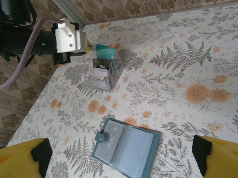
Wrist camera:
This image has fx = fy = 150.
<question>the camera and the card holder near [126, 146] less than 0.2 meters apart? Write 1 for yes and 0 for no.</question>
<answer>0</answer>
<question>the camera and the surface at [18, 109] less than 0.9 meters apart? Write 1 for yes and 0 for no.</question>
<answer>1</answer>
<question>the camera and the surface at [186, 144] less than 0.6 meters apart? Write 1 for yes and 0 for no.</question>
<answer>1</answer>
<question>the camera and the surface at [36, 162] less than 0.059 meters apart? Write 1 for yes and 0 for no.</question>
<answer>0</answer>
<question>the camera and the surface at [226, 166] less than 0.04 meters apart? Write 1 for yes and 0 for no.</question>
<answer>0</answer>
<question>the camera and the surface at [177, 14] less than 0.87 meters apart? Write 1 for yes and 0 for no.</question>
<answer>1</answer>
